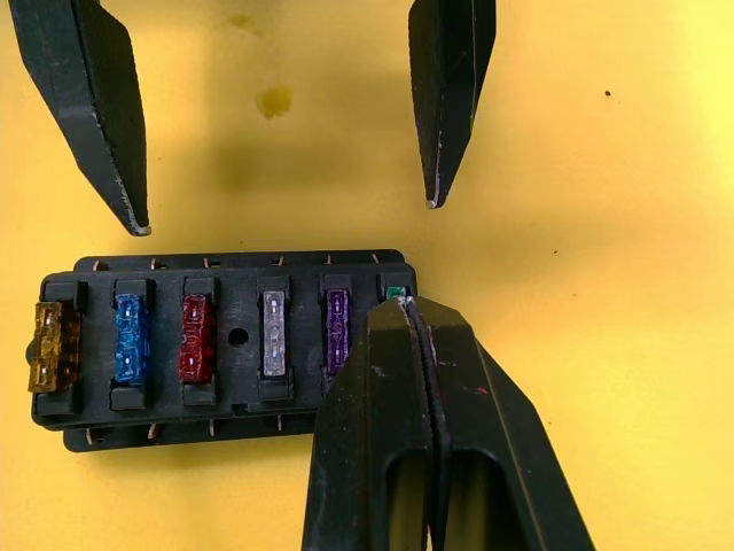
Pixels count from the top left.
Prompt: How far is the point at (410, 358) away from the point at (77, 443)? Report lengths in cm. Number only.
Response: 9.3

Prompt: Depth check: is the point at (100, 279) in front of the point at (410, 358) from the camera's point of view?
Response: no

Prompt: Camera distance of the point at (479, 433)? Report lengths in cm. Number only.
Response: 6.0

Prompt: How far is the point at (225, 401) from me, looking through this camera? Report lengths in cm. Number only.
Response: 10.1

Prompt: Is the point at (459, 416) or is the point at (77, 443) the farther one from the camera?
Response: point at (77, 443)

Prompt: Report the depth value at the point at (289, 418). Report lengths in cm. Number only.
Response: 11.7

Prompt: Say how far the point at (479, 433) is from the point at (225, 401). Report lengths in cm. Number only.
Response: 6.3

